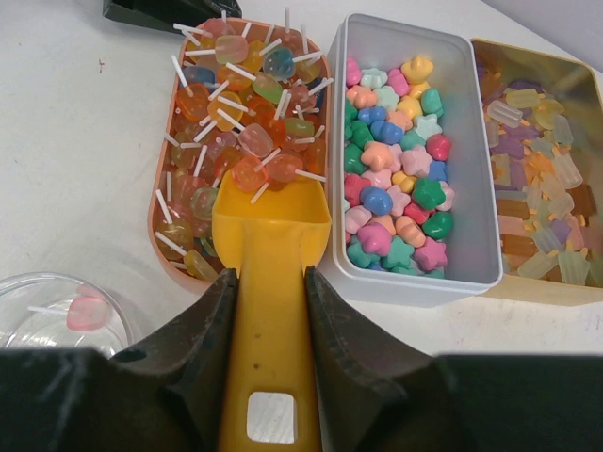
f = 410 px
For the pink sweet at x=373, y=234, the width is 2.1 centimeters.
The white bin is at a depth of 30.2 centimeters.
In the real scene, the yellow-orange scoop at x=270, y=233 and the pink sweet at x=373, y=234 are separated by 12.4 centimeters, point to point.
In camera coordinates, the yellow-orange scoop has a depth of 15.8 centimeters.
